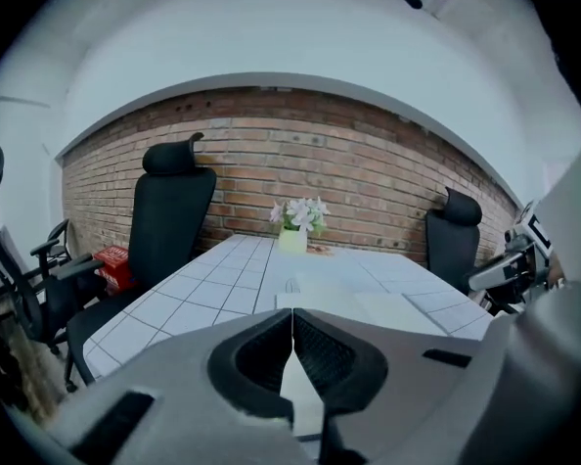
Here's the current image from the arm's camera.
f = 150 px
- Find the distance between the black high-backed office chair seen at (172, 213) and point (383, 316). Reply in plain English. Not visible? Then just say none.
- approx 67.5 cm
